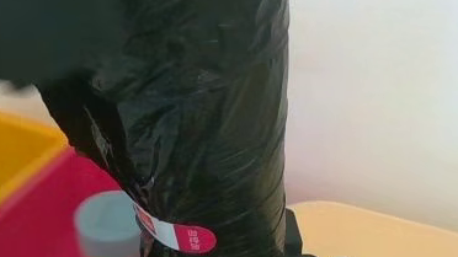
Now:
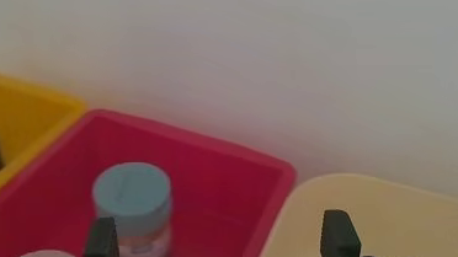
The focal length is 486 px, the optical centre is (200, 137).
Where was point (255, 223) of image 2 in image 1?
hidden
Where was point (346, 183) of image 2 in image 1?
[317, 210]
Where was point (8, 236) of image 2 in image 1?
out of view
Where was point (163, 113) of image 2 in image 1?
hidden
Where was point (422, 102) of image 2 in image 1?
[385, 133]
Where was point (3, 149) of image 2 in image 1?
out of view
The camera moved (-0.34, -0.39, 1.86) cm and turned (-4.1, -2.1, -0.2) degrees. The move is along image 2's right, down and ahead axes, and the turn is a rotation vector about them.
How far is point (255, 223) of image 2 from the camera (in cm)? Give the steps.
Match in image 1: hidden, so can't triangulate
Estimated depth ≈ 38.4 cm
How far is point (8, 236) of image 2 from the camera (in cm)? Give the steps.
Match in image 1: out of view, so can't triangulate
Estimated depth ≈ 33.0 cm
